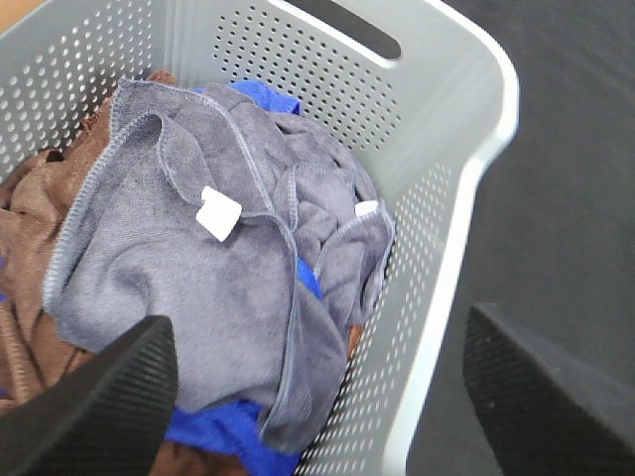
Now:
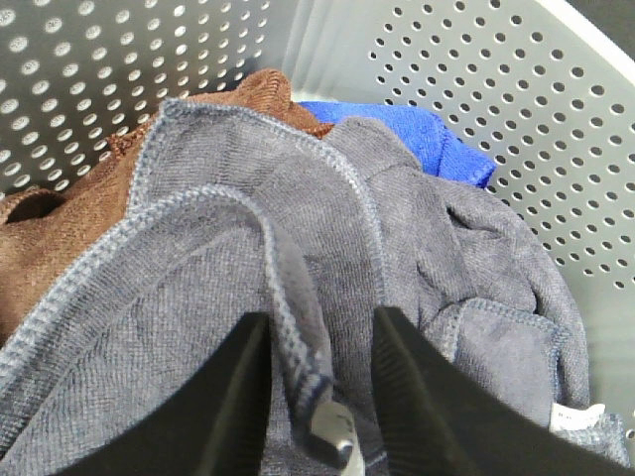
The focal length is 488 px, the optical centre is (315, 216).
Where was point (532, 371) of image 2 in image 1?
[341, 195]
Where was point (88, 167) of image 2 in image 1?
[71, 140]
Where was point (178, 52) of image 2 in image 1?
[111, 66]
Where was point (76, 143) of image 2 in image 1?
[67, 122]
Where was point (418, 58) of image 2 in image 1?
[239, 51]
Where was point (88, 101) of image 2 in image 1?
[73, 95]
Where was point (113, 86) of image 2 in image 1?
[83, 86]
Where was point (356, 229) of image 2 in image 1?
[228, 134]
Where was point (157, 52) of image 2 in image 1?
[102, 66]
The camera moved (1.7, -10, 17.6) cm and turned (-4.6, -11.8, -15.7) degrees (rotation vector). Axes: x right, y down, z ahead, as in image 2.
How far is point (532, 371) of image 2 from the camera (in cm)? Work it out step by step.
Match in image 1: (341, 195)
Lens distortion: small
Corrected for the turn = (341, 195) rotated by (4.6, 11.8, 15.7) degrees = (454, 177)
Shift in y = 177 - 371 = -194 px
Pixels from centre = 177 - 216 = -39 px
Depth = (focal length * move down - pixels from centre * move ahead) / shift = (488 * (-10) - (-39) * 17.6) / (-194) = (-4880 - (-686.4)) / (-194) = -4193.6 / (-194) = 21.6 cm
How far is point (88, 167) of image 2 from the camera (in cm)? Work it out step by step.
Match in image 1: (71, 140)
Lens distortion: small
Corrected for the turn = (71, 140) rotated by (4.6, 11.8, 15.7) degrees = (214, 59)
Shift in x = 214 - 88 = 126 px
Pixels from centre = 214 - 315 = -101 px
Depth = (focal length * move right - pixels from centre * move ahead) / shift = (488 * 1.7 - (-101) * 17.6) / 126 = (829.6 - (-1777.6)) / 126 = 2607.2 / 126 = 20.7 cm
